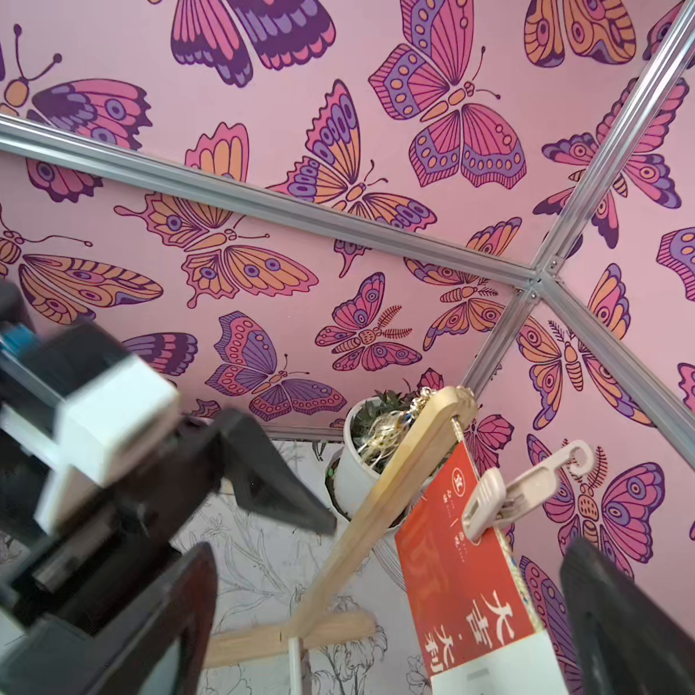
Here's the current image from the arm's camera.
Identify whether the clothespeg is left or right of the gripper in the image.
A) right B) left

A)

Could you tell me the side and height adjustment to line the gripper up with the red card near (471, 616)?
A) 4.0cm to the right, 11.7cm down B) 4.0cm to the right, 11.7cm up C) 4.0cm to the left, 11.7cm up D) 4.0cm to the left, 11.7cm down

A)

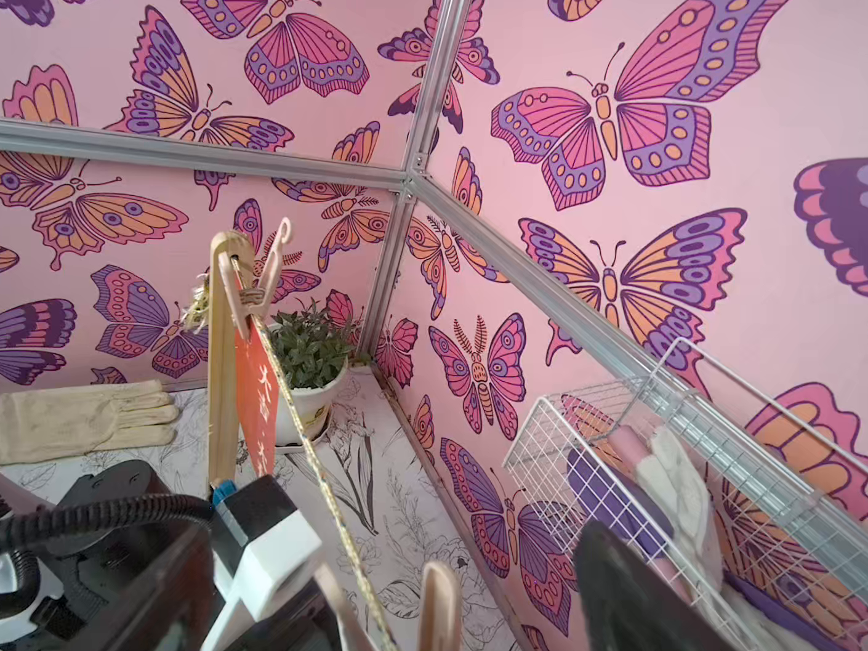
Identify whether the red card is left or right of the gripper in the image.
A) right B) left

B)

